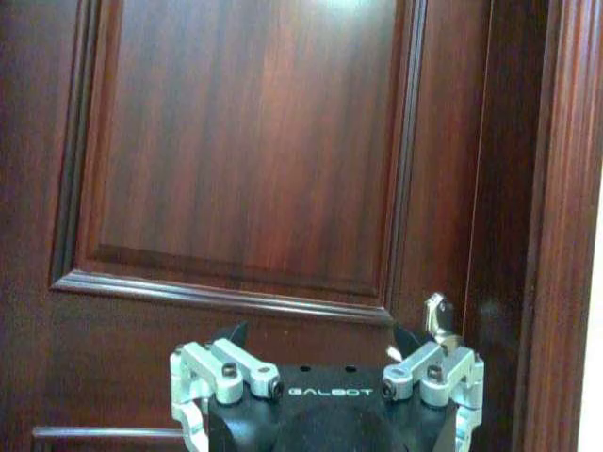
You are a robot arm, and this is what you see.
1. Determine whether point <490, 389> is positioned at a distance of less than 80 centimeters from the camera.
Yes
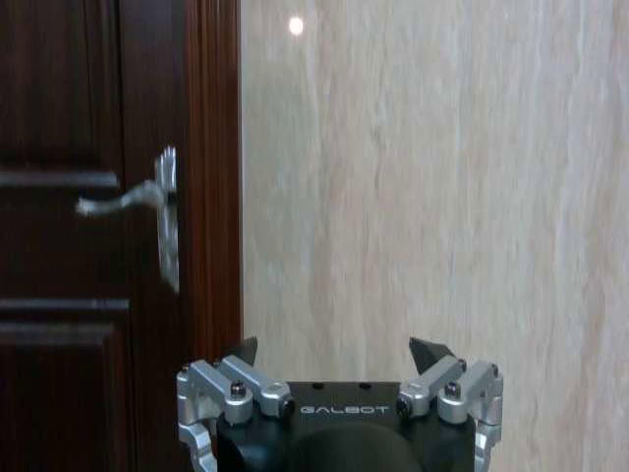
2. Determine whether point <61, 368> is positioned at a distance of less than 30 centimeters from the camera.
No
